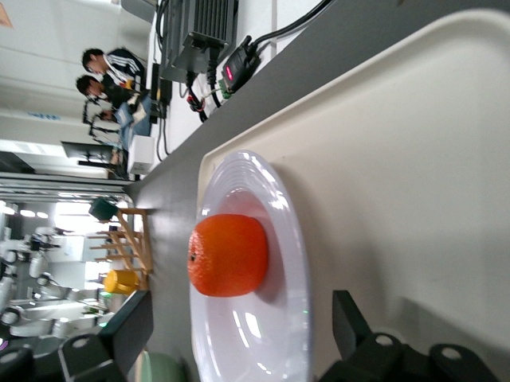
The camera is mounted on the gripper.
**Question:** Kindly provide the distance between the orange at (227, 251) and the plate at (252, 336). Tell me briefly.
**Answer:** Straight line: 9.3 centimetres.

**Question:** need width of the orange
Tell me briefly.
**Answer:** Just about 6.3 centimetres.

**Question:** Of the two, the orange and the plate, which one is farther back? Tell me briefly.
**Answer:** The plate is the more distant one.

